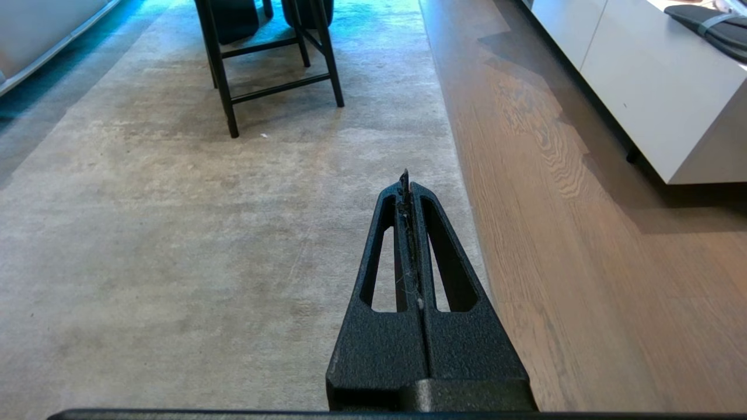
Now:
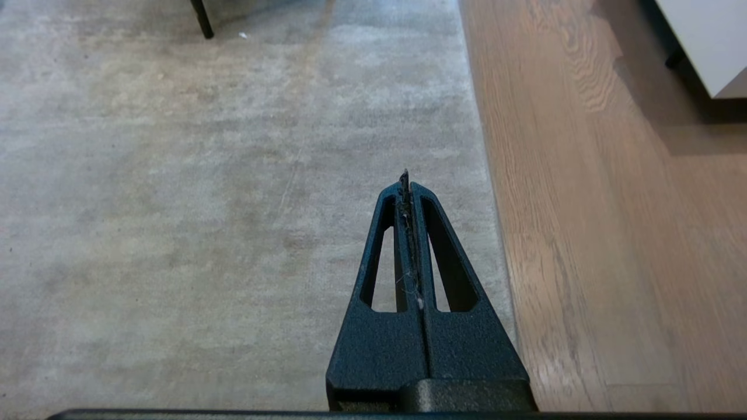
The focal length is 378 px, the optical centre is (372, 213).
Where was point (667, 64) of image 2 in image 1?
[628, 159]
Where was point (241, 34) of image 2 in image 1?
[263, 134]
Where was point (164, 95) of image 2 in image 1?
[191, 182]
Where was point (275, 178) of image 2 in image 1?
[286, 253]
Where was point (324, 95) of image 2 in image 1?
[332, 183]
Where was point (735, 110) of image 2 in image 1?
[692, 196]
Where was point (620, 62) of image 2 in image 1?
[588, 158]
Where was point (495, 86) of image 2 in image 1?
[481, 176]
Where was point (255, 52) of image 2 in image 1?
[273, 149]
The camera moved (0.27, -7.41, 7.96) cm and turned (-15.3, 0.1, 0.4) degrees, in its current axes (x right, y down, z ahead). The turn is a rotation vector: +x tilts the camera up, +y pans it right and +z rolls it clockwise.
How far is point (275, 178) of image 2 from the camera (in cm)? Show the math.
Same point in image 1: (286, 253)
Lens distortion: small
Corrected for the turn = (286, 253) rotated by (15.3, -0.1, -0.4) degrees = (285, 152)
Disparity in y = 152 - 178 = -26 px
Pixels from centre = 152 - 213 = -61 px
Depth = (focal length * move down - pixels from centre * move ahead) / disparity = (378 * (-7.41) - (-61) * 7.96) / (-26) = (-2800.98 - (-485.56)) / (-26) = -2315.42 / (-26) = 89.1 cm
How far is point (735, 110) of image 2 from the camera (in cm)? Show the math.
Same point in image 1: (692, 196)
Lens distortion: too large to triangulate
Depth ~ 91.5 cm
